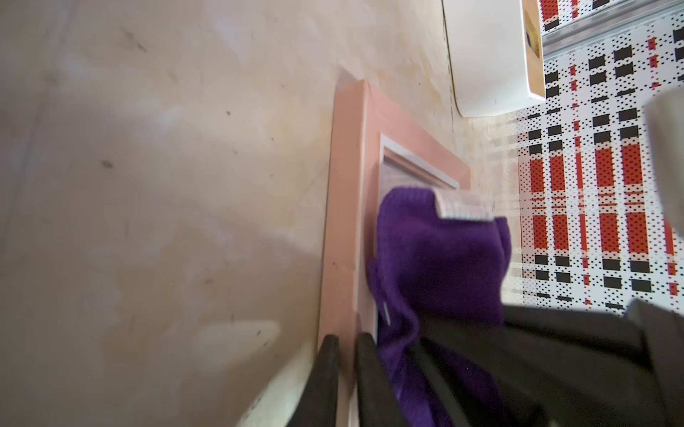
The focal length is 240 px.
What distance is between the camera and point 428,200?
0.343 ft

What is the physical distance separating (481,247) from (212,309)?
0.100m

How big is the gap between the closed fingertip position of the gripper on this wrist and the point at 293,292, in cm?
2.8

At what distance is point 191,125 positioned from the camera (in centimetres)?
7.1

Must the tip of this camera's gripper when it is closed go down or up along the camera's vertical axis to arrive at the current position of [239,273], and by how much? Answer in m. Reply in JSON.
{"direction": "up", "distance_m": 0.031}

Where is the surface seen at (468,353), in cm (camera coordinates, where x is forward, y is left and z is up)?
(9.1, -4.8, -5.1)

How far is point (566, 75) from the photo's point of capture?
0.504 m

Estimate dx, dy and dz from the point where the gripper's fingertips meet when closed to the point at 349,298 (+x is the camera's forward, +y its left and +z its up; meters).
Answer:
(0.002, -0.002, 0.017)

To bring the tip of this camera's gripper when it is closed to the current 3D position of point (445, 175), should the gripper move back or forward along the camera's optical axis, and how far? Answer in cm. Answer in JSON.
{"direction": "forward", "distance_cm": 7.7}

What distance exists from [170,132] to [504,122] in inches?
20.50

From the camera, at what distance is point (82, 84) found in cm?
5.6

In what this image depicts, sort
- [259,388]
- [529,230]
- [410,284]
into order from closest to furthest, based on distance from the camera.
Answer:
[259,388]
[410,284]
[529,230]

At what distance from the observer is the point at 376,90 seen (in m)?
0.114

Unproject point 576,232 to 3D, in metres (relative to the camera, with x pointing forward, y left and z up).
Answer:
(0.501, -0.490, -0.041)

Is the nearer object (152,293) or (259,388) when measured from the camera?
(152,293)

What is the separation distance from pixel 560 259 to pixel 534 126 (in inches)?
11.09

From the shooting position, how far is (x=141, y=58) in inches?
2.49

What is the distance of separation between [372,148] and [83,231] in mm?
96

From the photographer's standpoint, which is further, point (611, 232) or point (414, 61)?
point (611, 232)

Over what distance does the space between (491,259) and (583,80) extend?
643mm

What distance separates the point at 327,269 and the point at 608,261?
25.53 inches

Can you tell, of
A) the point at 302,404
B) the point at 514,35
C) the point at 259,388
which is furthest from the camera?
the point at 514,35

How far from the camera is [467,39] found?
23.0 centimetres

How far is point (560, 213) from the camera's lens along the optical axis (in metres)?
0.516

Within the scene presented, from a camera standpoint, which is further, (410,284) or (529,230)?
(529,230)

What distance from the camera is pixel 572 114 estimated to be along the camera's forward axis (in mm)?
498

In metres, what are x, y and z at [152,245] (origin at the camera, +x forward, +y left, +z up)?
(0.064, 0.051, -0.009)
